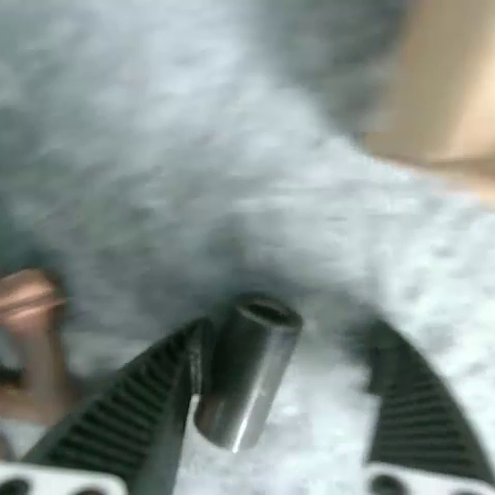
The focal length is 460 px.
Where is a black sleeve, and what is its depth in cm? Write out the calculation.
Location: (249, 370)
Endpoints: (214, 445), (272, 299)
Apparent size = √((272 − 214)² + (445 − 299)²) = 157 px
True size ≈ 3.8 cm
Distance = focal length × true size ÷ apparent size = 460 × 3.8 ÷ 157 = 11.1 cm
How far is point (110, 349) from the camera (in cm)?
12.4
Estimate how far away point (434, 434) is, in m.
0.088
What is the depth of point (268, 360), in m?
0.111
